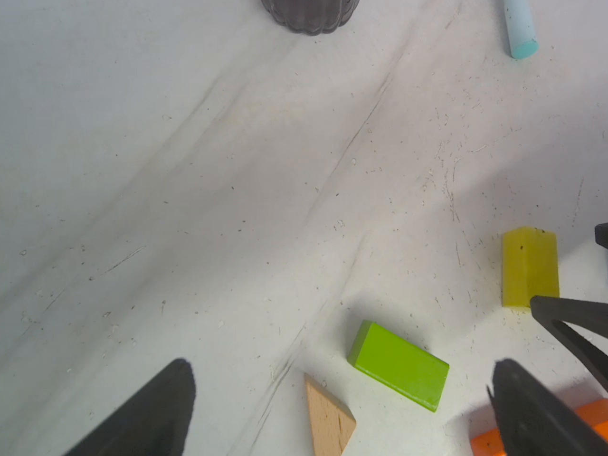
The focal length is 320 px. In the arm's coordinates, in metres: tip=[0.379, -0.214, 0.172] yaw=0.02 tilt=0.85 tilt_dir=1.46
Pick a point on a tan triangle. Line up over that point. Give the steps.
Tan triangle: pixel (327, 424)
Where the gripper would land: (317, 351)
Gap right in the image ≈ 0.006 m
Gap up in the image ≈ -0.038 m
Image right, in the arm's axes = (cos(yaw), sin(yaw)) = (cos(0.02), sin(0.02)) = (1.000, 0.020)
Image up, in the arm's axes = (-sin(yaw), cos(yaw)) = (-0.020, 1.000)
Move = gap right × image right + gap up × image up = 0.006 × (1.000, 0.020) + (-0.038) × (-0.020, 1.000) = (0.007, -0.038) m
Target = tip + move = (0.379, -0.214) + (0.007, -0.038) = (0.386, -0.252) m
Distance to move = √(0.007² + (-0.038)²) = 0.039 m
Lined up already (within 0.02 m)? 0.039 ≥ 0.02, so no
